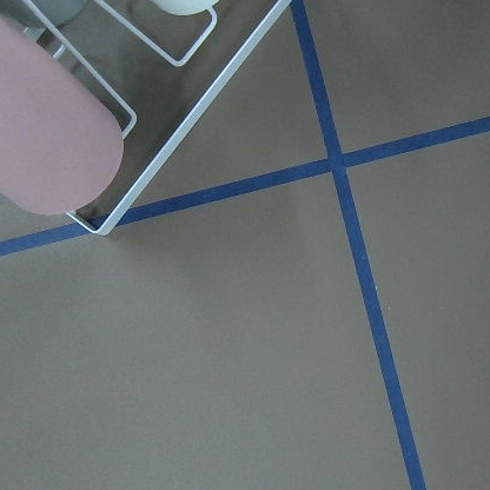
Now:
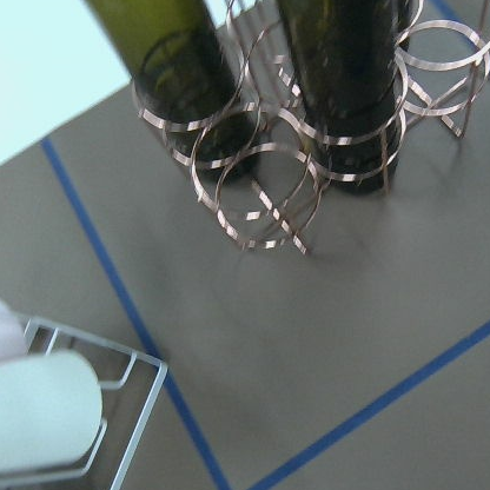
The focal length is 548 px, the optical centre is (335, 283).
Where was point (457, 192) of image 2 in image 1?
out of view
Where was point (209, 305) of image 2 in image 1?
out of view
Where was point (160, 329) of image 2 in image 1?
out of view
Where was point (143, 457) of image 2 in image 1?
[247, 76]
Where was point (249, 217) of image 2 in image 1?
out of view
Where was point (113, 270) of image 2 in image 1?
out of view
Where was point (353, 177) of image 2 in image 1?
out of view
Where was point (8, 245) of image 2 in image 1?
out of view
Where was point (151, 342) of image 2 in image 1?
out of view
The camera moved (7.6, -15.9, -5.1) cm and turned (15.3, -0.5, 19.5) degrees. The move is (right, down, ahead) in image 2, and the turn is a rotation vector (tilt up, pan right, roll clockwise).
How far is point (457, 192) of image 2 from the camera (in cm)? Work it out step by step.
Same point in image 1: out of view, so can't triangulate
Depth by eye ≈ 49.7 cm
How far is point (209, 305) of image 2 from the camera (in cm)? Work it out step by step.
Same point in image 1: out of view, so can't triangulate
Depth by eye ≈ 48.9 cm
